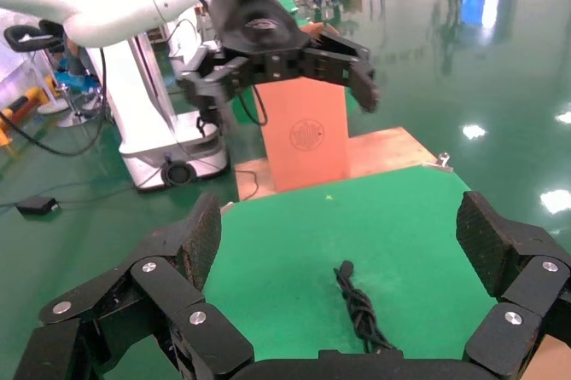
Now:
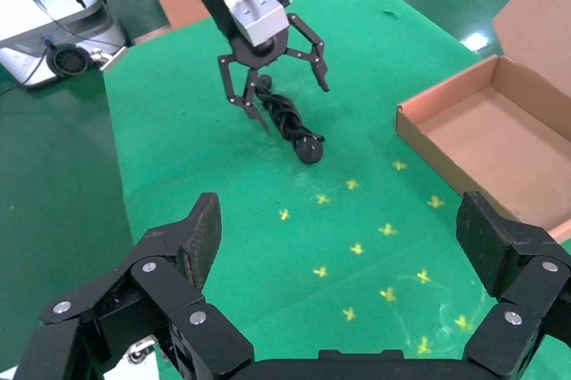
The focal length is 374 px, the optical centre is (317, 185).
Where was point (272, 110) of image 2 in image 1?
[348, 304]
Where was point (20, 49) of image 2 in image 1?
[145, 160]
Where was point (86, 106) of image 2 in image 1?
[179, 212]
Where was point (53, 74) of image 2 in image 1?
[162, 182]
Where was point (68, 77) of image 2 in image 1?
[172, 186]
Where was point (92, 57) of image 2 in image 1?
[197, 173]
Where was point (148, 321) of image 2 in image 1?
on the gripper
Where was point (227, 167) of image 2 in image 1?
[296, 354]
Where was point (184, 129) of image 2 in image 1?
[265, 302]
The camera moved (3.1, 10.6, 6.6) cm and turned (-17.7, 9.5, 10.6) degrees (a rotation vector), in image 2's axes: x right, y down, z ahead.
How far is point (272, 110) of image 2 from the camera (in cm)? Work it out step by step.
Same point in image 1: (348, 304)
Lens distortion: small
With the camera's turn undone = (348, 304) rotated by (17.7, -9.5, -10.6) degrees = (296, 183)
Disparity in y = 183 - 110 = 73 px
Pixels from centre = 183 - 185 = -2 px
Depth = (focal length * move down - pixels from centre * move ahead) / disparity = (374 * 10.6 - (-2) * 6.6) / 73 = (3964.4 - (-13.2)) / 73 = 3977.6 / 73 = 54.5 cm
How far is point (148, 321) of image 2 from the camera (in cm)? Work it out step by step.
Same point in image 1: it moves with the camera, so can't triangulate
Depth by eye ≈ 9.9 cm
